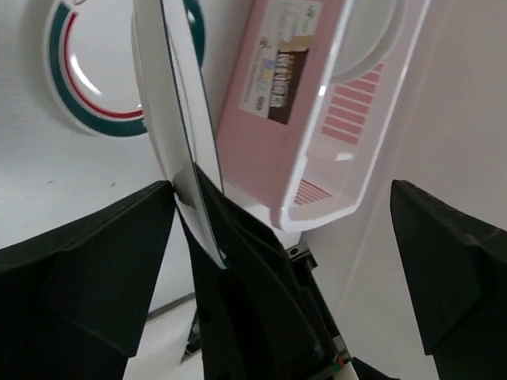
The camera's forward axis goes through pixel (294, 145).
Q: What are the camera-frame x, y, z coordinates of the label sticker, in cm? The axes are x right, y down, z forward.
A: -0.5, -15.3, 47.5
